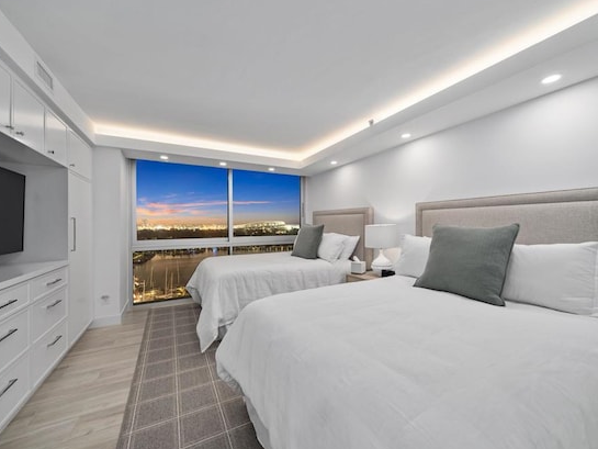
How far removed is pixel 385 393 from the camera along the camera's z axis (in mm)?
785

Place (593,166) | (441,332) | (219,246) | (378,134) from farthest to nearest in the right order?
(219,246) > (378,134) > (593,166) > (441,332)

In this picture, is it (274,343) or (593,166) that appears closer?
(274,343)

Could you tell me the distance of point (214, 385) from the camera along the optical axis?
2026 mm

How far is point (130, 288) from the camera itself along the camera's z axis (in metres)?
3.96

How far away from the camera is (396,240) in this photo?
3208mm

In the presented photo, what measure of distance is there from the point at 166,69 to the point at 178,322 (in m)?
2.88

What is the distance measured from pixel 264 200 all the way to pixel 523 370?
4.55m

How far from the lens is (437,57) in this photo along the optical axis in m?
1.94

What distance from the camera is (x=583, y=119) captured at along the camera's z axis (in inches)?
73.5

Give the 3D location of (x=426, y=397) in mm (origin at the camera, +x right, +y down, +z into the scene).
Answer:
(368, 502, 749)

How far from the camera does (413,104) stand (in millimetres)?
2442

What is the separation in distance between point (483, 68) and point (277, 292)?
2.74 m

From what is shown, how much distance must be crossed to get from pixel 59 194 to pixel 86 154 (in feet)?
2.48

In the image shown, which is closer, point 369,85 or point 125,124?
point 369,85

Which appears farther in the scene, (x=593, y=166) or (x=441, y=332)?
(x=593, y=166)

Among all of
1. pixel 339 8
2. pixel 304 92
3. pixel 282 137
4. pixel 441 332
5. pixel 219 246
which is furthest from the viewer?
pixel 219 246

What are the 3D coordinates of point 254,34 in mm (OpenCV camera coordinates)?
(-295, -1244, 1706)

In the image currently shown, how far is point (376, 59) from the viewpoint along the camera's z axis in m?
1.98

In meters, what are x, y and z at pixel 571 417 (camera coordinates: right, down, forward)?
(0.78, 0.55, 0.74)

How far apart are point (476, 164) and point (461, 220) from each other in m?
0.56

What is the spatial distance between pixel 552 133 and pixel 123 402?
3.76 m

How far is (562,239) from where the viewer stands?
1836mm
